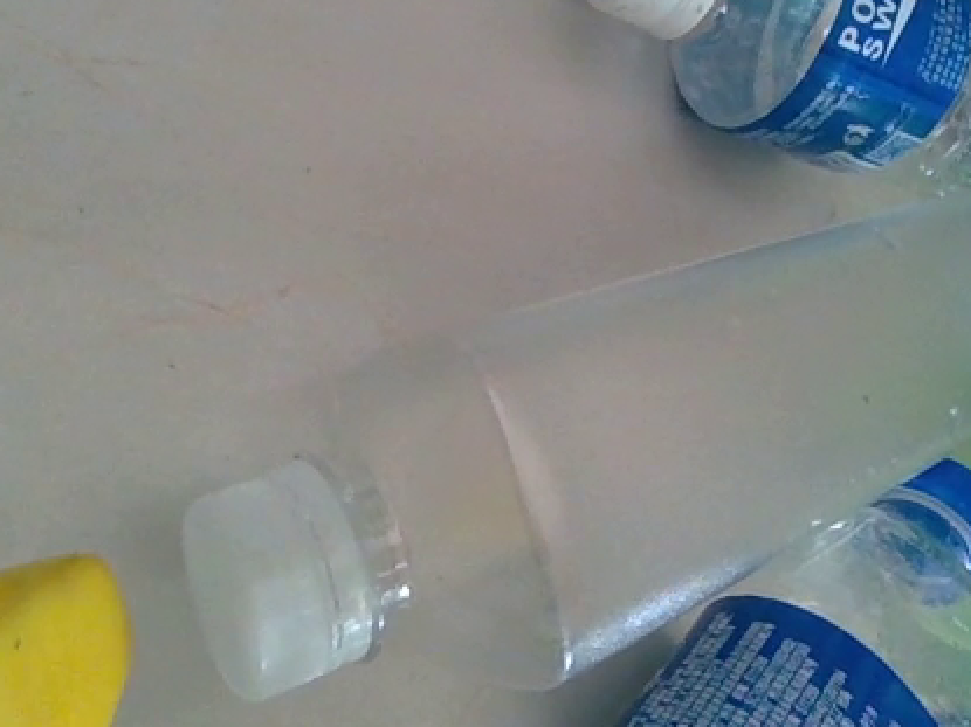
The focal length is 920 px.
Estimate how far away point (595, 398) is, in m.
0.14
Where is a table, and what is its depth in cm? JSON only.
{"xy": [167, 50], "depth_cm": 17.3}
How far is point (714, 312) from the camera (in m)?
0.17
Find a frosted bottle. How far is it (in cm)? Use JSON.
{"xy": [731, 398], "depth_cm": 15.8}
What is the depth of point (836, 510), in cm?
16.6
